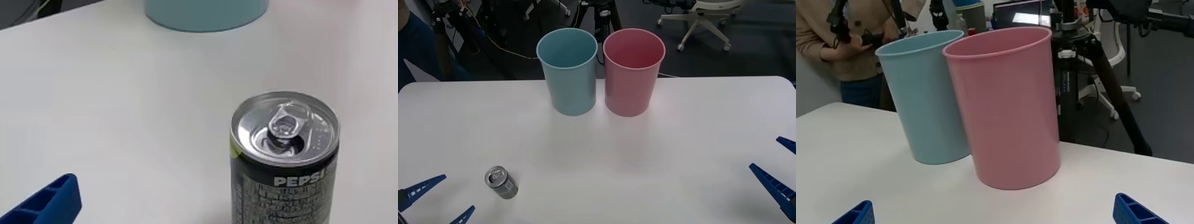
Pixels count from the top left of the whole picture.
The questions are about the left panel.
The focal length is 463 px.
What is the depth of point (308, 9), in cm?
55.4
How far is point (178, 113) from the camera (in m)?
0.388
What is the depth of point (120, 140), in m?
0.359
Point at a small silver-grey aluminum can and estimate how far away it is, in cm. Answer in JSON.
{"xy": [284, 192], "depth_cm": 20.7}
